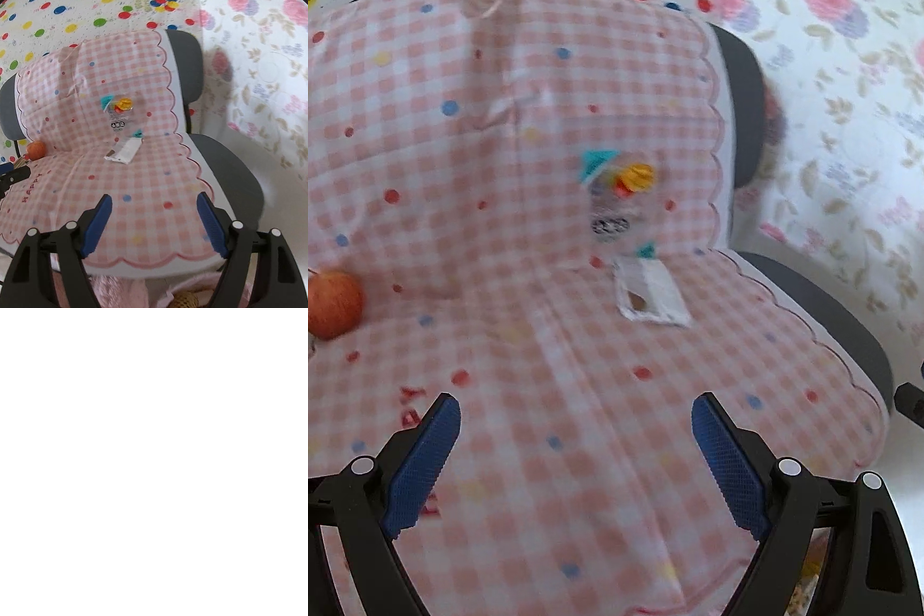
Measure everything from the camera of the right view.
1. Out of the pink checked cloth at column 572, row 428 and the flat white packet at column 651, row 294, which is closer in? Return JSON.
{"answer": "pink checked cloth"}
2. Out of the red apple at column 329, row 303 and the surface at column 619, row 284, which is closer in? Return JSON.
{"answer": "red apple at column 329, row 303"}
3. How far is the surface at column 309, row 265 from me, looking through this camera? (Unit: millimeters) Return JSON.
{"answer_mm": 238}
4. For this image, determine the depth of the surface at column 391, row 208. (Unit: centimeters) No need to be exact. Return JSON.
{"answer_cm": 25}
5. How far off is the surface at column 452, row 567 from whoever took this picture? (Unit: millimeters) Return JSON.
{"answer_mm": 127}
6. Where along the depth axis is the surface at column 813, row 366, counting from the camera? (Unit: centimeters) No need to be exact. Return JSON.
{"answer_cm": 30}
